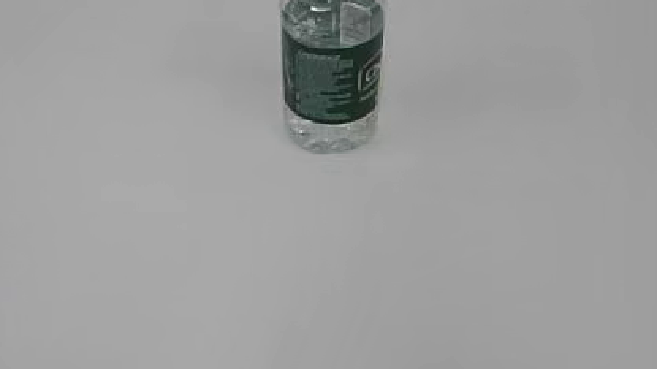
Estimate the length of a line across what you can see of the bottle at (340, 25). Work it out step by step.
True span ~ 5.5 cm
Edge pixels: (282, 25), (383, 25)
Apparent span = 383 - 282 = 101 px
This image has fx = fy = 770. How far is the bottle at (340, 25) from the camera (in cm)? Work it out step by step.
Depth = focal length * true span / apparent span = 770 * 5.5 / 101 = 41.9 cm
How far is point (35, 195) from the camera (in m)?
0.46
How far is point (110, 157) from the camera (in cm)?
47.9
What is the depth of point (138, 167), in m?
0.47
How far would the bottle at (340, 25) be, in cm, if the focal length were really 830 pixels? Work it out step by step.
Depth = focal length * true span / apparent span = 830 * 5.5 / 101 = 45.2 cm
